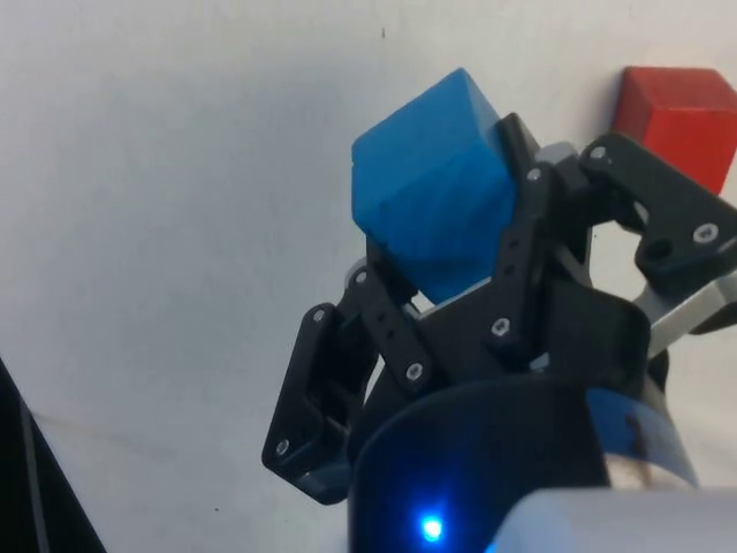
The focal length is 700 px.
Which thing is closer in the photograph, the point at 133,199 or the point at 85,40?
the point at 85,40

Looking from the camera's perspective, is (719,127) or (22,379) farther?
(22,379)

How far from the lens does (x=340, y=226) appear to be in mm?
445

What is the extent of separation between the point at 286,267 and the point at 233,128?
10.3 cm

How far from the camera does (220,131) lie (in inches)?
15.92

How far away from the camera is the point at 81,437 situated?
581mm

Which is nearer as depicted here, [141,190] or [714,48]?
[714,48]

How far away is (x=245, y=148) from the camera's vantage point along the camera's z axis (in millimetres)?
411

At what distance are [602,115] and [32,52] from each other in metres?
0.312

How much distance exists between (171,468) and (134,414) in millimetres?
72

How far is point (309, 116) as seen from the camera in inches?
15.64

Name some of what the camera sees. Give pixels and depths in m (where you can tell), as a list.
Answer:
- blue cube (437,196)
- red cube (674,115): 0.346 m

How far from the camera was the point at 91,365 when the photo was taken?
20.79 inches

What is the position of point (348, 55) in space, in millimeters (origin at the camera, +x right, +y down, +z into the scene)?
(-12, -124, 375)

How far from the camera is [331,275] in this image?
471mm

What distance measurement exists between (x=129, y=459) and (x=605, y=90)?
470 mm

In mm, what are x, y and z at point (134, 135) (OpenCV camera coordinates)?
(-137, -89, 407)

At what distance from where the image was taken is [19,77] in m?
0.386
